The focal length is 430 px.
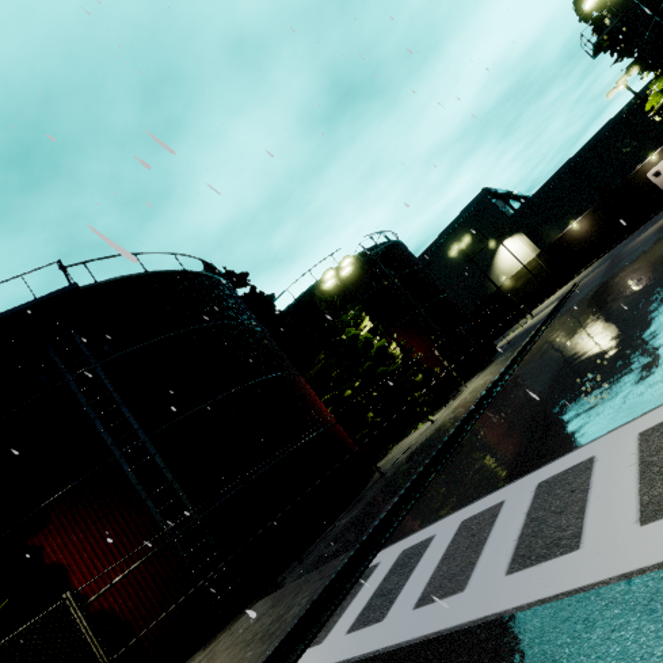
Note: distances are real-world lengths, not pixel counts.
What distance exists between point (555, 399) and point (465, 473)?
2.46m

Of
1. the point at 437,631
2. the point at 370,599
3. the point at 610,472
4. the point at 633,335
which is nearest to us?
the point at 437,631

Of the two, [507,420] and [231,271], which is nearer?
[507,420]

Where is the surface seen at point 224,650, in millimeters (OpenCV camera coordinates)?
(-2250, 6723, 8906)

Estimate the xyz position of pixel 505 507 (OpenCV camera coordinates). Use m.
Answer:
(2.37, 2.41, 5.85)

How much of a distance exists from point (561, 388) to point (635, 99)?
2036 inches

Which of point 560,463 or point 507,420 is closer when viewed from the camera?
point 560,463

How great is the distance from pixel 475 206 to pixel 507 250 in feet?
24.2

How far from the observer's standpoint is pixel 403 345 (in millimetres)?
26566

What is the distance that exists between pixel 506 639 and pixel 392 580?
326 cm

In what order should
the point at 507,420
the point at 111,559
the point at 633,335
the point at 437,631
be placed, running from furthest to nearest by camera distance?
the point at 111,559, the point at 507,420, the point at 633,335, the point at 437,631

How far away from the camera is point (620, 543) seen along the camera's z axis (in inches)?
138

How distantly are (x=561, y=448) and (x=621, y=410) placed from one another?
3.12ft

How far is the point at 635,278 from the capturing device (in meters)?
16.6

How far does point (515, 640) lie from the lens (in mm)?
3340

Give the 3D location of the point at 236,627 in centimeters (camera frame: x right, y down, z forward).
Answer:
(-227, 710, 1016)

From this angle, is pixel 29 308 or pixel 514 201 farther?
pixel 514 201

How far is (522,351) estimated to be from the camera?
20.8m

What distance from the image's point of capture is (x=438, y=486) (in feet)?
31.5

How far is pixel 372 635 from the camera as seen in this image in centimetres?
524

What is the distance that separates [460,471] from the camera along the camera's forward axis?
9404 millimetres

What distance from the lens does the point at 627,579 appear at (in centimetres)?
309

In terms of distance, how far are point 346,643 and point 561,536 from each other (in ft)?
10.6
